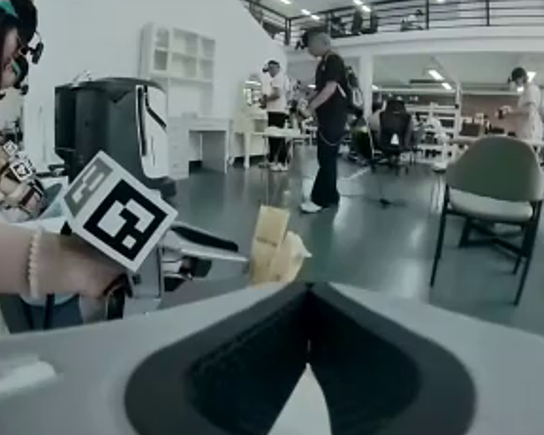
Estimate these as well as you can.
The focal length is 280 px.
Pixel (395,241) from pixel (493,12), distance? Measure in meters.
5.4 m
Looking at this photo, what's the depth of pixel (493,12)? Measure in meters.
3.5 m
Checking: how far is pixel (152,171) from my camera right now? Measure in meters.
2.3 m
